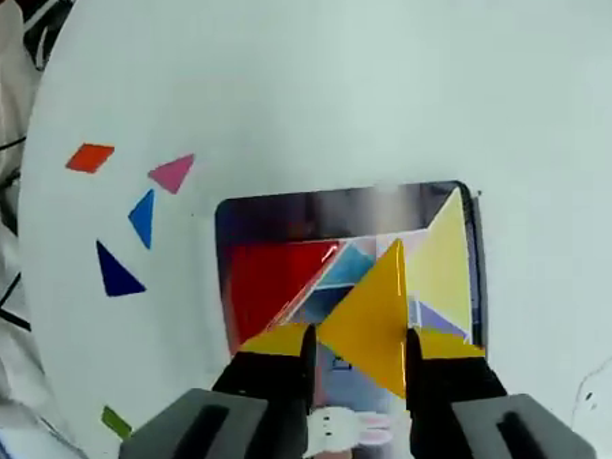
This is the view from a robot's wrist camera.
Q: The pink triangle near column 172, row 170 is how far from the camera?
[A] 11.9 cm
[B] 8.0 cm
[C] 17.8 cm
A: [C] 17.8 cm
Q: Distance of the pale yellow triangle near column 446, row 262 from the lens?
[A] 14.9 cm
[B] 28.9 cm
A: [A] 14.9 cm
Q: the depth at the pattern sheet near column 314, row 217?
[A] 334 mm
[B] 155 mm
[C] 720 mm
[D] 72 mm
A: [B] 155 mm
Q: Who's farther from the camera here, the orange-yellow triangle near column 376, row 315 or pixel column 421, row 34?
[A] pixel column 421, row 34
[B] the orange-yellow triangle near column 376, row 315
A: [A] pixel column 421, row 34
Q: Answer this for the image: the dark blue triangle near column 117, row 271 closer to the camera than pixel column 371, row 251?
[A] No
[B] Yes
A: [A] No
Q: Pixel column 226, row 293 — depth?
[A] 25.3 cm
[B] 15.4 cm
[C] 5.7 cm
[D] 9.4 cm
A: [B] 15.4 cm
